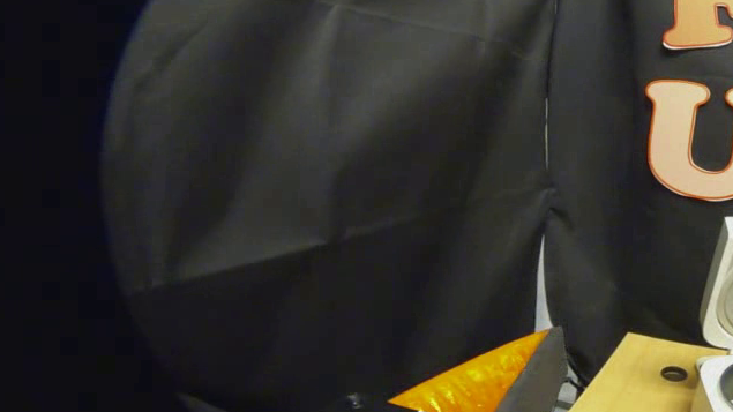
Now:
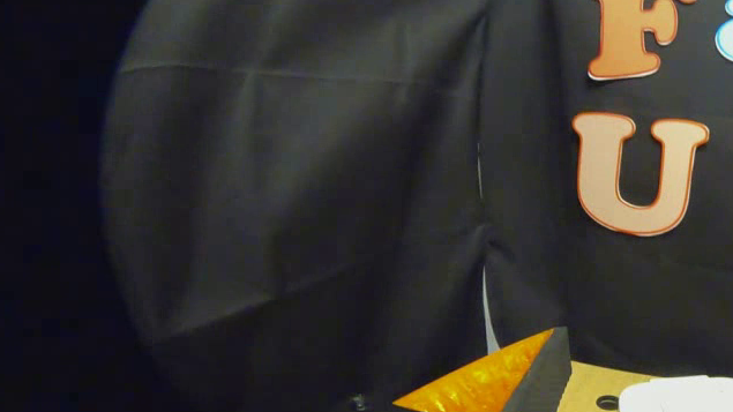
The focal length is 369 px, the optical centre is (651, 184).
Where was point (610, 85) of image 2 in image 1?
[683, 55]
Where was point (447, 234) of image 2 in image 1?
[511, 197]
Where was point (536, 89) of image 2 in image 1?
[606, 59]
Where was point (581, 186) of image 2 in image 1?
[652, 151]
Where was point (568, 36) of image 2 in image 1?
[640, 9]
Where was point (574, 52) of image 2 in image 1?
[647, 24]
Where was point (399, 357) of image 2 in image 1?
[451, 323]
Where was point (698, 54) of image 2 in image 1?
out of view
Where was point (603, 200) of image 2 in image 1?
[674, 165]
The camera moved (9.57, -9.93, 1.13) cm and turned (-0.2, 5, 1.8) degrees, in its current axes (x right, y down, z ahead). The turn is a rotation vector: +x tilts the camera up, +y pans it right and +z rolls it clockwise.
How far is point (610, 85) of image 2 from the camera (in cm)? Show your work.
Same point in image 1: (683, 55)
Lens distortion: too large to triangulate
Estimated depth ≈ 86.3 cm
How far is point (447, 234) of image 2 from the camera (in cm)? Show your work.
Same point in image 1: (511, 197)
Lens distortion: too large to triangulate
Estimated depth ≈ 82.6 cm
